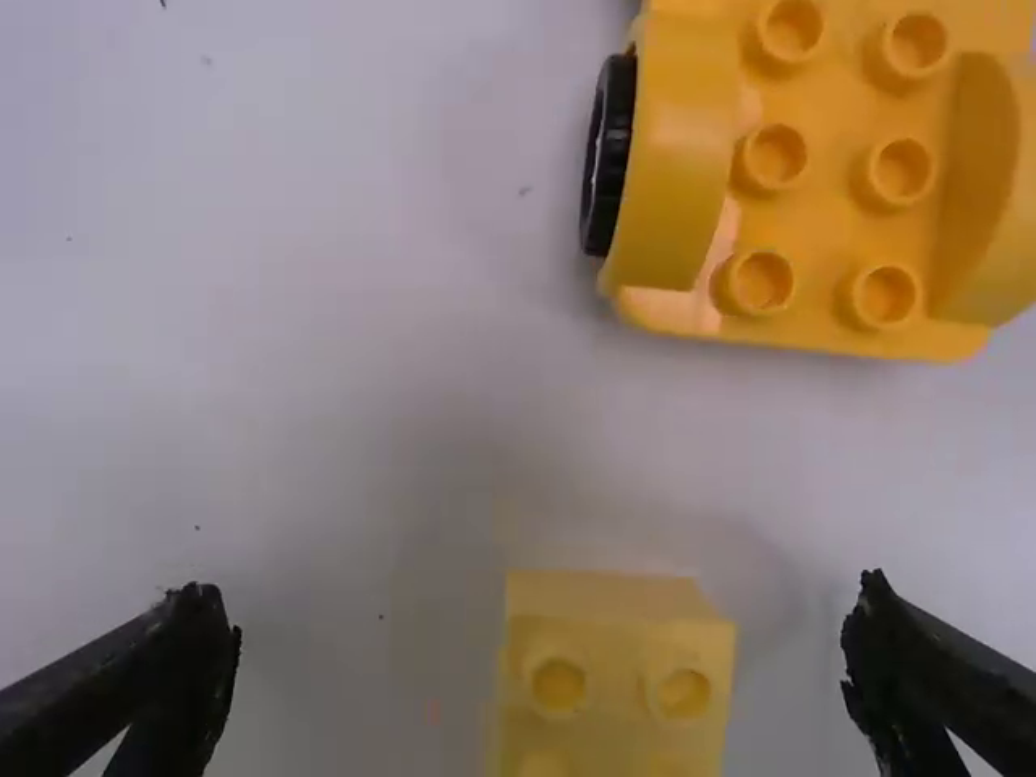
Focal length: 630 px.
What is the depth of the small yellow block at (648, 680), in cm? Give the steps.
True size ≈ 3.1 cm
Endpoints: (499, 671), (732, 685)
Size in the image = √((732 − 499)² + (685 − 671)²) = 233 px
Distance from the camera = focal length × true size / size in the image = 630 × 3.1 / 233 = 8.4 cm
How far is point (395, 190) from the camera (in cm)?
10.2
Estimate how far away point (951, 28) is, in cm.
8.0
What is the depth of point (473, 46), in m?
0.101
